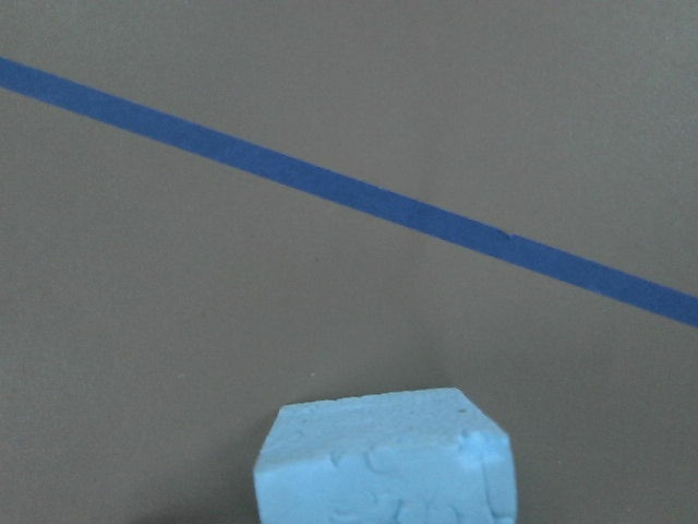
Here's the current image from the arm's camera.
Report the depth value at the surface at x=441, y=281. (Unit: m)
Answer: 0.176 m
How far is the surface at x=263, y=139 from where the picture was taken, in m?
Answer: 0.176 m
Can you tell if the surface at x=300, y=94 is more than 0.1 m away from the camera?
Answer: Yes
